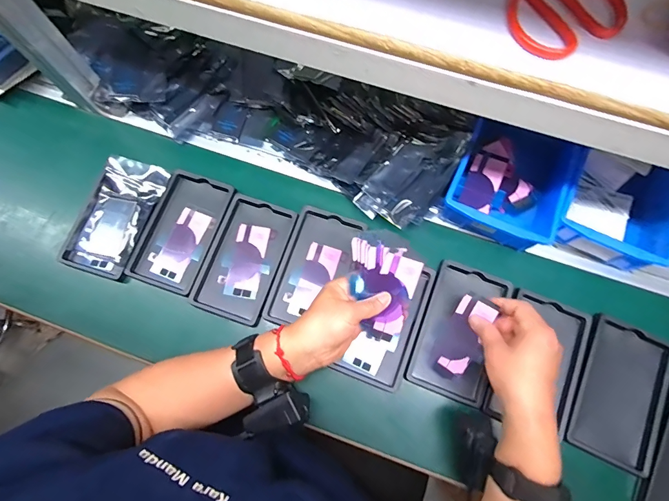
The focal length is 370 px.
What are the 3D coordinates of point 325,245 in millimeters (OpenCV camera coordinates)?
(-12, -6, 492)

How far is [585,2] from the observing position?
307 millimetres

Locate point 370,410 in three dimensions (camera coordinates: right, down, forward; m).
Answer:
(0.045, 0.201, 0.463)

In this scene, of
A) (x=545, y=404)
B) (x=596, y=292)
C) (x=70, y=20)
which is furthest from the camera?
(x=70, y=20)

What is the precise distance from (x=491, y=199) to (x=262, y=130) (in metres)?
0.338

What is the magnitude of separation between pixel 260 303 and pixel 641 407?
1.546ft

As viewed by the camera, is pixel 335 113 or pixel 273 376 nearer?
pixel 273 376

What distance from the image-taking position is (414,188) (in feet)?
1.541

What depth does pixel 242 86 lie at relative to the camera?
1.802 feet

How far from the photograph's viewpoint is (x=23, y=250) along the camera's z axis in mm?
492

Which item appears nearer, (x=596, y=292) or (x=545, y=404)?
(x=545, y=404)

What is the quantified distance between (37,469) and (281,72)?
0.507m

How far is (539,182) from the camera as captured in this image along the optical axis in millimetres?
510

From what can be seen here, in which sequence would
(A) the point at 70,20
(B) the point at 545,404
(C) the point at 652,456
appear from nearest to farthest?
(B) the point at 545,404 → (C) the point at 652,456 → (A) the point at 70,20

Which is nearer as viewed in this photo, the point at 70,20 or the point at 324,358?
the point at 324,358

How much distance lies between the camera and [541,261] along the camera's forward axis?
1.732 ft

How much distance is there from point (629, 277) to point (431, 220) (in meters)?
0.277

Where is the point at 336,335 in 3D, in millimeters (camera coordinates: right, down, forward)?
(2, 85, 369)

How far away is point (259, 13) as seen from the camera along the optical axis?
1.068ft

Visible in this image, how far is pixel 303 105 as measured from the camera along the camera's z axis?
1.715 feet

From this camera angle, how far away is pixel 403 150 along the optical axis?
1.590ft

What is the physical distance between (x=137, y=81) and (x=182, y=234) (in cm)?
23.9

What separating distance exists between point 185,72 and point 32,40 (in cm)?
17.7
